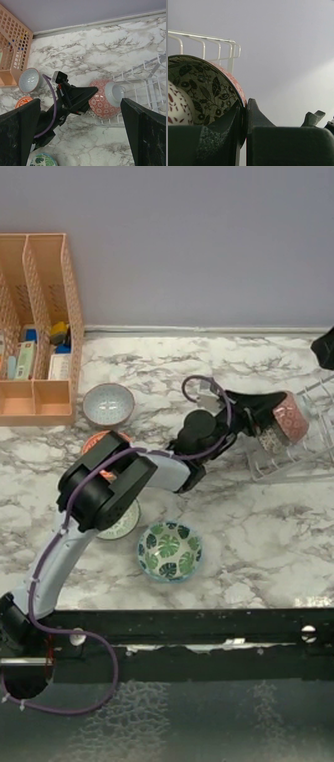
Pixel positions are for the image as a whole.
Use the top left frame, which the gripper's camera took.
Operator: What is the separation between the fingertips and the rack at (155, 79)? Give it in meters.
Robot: Approx. 0.415 meters.
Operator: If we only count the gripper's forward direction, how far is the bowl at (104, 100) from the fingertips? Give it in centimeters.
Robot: Approx. 10.3 centimeters.
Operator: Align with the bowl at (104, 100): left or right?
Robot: Right.
